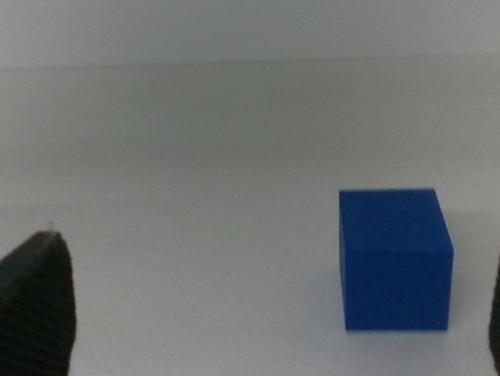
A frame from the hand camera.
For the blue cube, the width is 5.1 cm.
